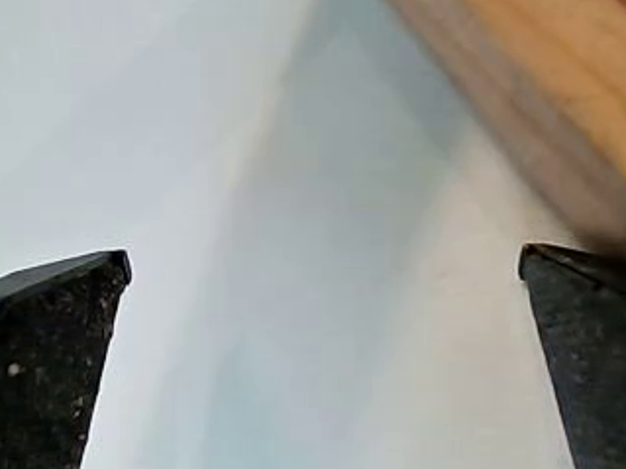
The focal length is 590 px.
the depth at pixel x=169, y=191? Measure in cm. The depth is 13.9 cm.
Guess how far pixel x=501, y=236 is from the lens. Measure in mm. About 109 mm.
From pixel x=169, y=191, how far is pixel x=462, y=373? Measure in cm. That's roughly 7.7 cm.
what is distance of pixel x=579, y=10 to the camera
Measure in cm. I'd say 8.6 cm.
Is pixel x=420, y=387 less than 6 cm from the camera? no
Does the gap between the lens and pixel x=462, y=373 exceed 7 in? no
